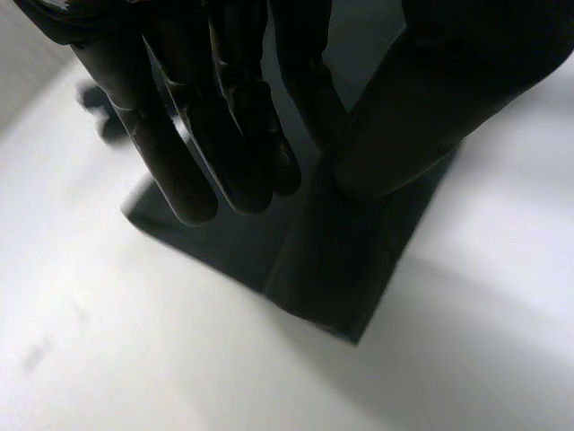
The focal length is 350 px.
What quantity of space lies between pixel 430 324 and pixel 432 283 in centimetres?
2.1

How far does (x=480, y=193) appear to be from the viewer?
191mm

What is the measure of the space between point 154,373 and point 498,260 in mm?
205

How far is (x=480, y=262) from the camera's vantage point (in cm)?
17.6

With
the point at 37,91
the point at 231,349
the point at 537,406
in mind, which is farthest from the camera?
the point at 37,91

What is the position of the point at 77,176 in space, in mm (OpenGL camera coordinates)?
(-228, 46, -378)

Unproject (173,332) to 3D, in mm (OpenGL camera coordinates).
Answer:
(-73, -73, -225)

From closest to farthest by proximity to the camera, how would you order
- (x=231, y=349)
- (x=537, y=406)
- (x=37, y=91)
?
1. (x=537, y=406)
2. (x=231, y=349)
3. (x=37, y=91)

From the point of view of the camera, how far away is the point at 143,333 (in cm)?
23.4

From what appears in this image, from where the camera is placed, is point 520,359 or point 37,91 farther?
point 37,91

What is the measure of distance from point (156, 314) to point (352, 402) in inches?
5.53

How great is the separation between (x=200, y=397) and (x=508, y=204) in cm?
19.8

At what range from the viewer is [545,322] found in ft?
0.511

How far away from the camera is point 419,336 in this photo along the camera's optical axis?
0.556 ft

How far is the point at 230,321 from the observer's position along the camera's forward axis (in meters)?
0.213

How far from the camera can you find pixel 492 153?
0.199 metres

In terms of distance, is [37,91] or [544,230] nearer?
[544,230]

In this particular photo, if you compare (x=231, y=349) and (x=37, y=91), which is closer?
(x=231, y=349)

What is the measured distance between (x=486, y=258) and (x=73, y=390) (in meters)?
0.270

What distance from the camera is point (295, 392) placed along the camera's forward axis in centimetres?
18.0

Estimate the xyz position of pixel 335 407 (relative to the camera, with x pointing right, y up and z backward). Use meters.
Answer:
(0.023, -0.091, -0.170)

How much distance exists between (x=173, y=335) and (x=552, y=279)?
21.0 cm

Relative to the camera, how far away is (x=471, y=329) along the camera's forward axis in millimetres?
164
